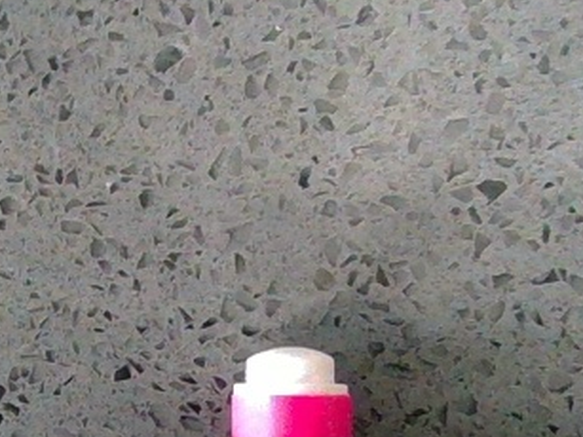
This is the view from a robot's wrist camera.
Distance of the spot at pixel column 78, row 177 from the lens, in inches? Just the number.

4.4

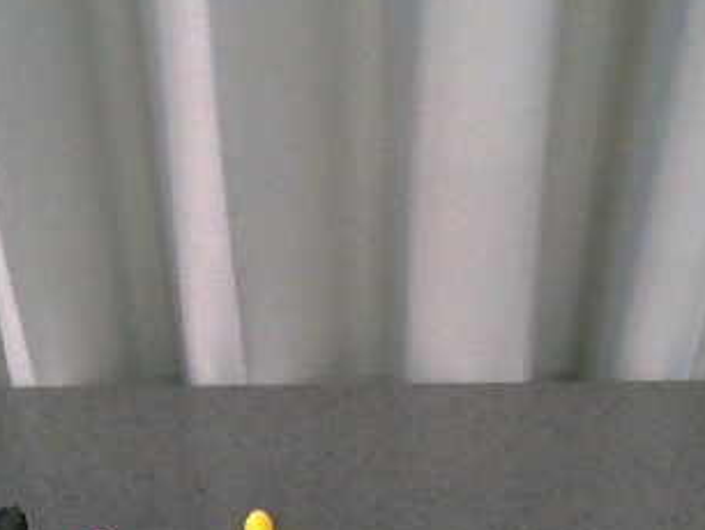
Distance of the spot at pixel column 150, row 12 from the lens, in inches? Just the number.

22.0

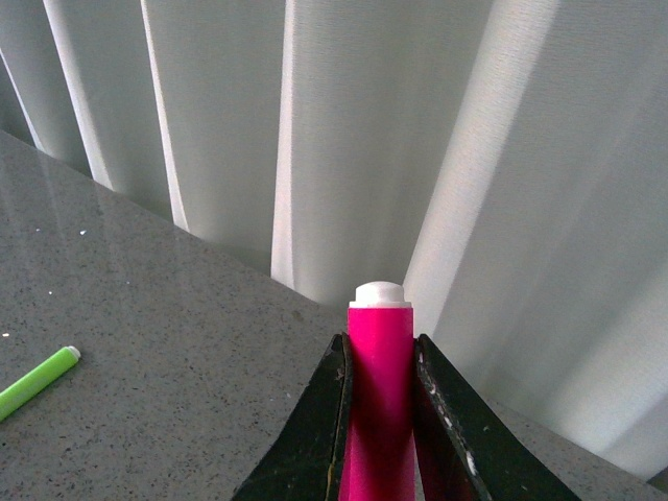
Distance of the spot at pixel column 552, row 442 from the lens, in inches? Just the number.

12.9

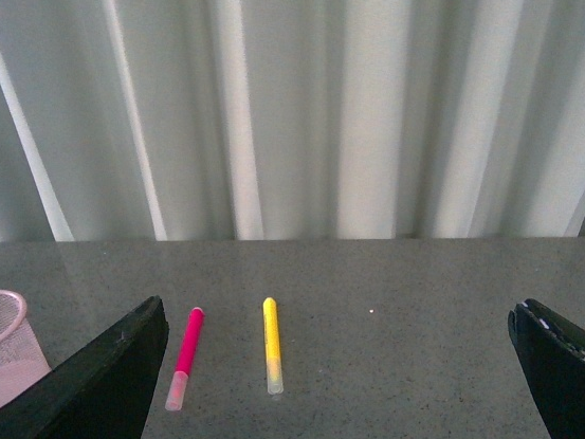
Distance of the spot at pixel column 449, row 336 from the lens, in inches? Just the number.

18.8

